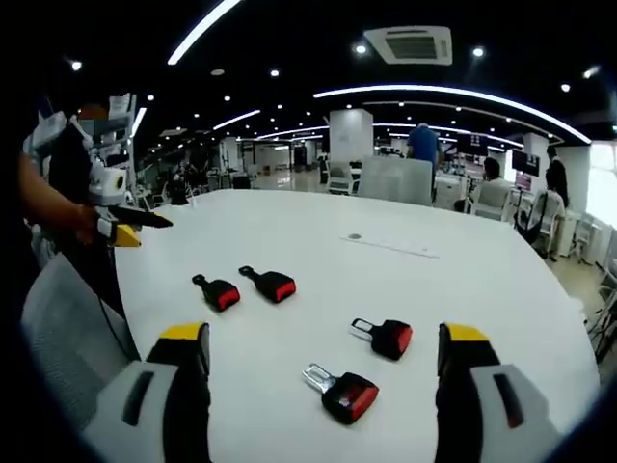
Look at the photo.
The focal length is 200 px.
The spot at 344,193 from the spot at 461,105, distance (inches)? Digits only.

164.6

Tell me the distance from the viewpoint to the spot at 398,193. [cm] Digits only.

112.4

